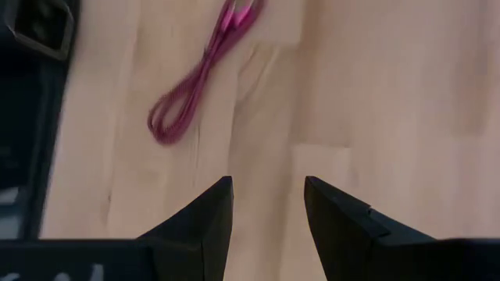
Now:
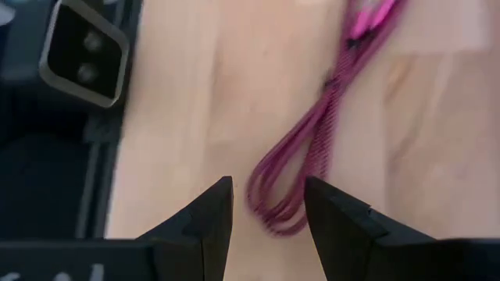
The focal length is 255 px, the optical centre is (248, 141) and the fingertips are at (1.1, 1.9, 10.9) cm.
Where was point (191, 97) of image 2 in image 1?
[118, 58]
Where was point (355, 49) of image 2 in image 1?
[220, 38]
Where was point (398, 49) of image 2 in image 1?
[254, 37]
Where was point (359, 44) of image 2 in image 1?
[226, 33]
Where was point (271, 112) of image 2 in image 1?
[172, 68]
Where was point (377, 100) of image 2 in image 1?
[235, 69]
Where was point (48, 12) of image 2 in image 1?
out of view
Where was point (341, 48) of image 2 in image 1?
[214, 35]
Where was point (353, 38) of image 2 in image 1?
[221, 29]
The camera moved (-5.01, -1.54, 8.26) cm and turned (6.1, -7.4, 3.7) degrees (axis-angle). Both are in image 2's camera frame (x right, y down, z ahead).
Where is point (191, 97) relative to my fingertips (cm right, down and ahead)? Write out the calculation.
Same point in image 1: (118, 58)
Lens distortion: small
Corrected for the turn = (118, 58) rotated by (-6.1, 7.4, -3.7) degrees = (156, 98)
Parallax in x = 156 - 191 = -35 px
Pixels from centre = 156 - 248 = -92 px
Depth = (focal length * move right - pixels from centre * move ahead) / parallax = (255 * (-5.01) - (-92) * 8.26) / (-35) = (-1277.55 - (-759.92)) / (-35) = -517.63 / (-35) = 14.8 cm
Right of the camera = (x - centre x) * depth / focal length = (191 - 248) * 14.8 / 255 = -3.3 cm
Down from the camera = (y - centre y) * depth / focal length = (97 - 141) * 14.8 / 255 = -2.6 cm
From the fingertips = (right, down, depth) - fingertips = (-3.3, -2.6, 14.8) - (1.1, 1.9, 10.9) = (-4.4, -4.5, 3.9) cm
If I closed now, would that point be between the fingertips? no
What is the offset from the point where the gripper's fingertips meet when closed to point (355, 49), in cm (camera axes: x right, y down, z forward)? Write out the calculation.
Same point in image 1: (220, 38)
Lens distortion: small
Corrected for the turn = (220, 38) rotated by (-6.1, 7.4, -3.7) degrees = (248, 70)
Parallax in x = 248 - 355 = -107 px
Pixels from centre = 248 - 248 = 0 px
Depth = (focal length * move right - pixels from centre * move ahead) / parallax = (255 * (-5.01) - 0 * 8.26) / (-107) = (-1277.55 - 0) / (-107) = -1277.55 / (-107) = 11.9 cm
Right of the camera = (x - centre x) * depth / focal length = (355 - 248) * 11.9 / 255 = 5.0 cm
Down from the camera = (y - centre y) * depth / focal length = (49 - 141) * 11.9 / 255 = -4.3 cm
From the fingertips = (right, down, depth) - fingertips = (5.0, -4.3, 11.9) - (1.1, 1.9, 10.9) = (3.9, -6.2, 1.0) cm
If I closed now, would that point be between the fingertips? no
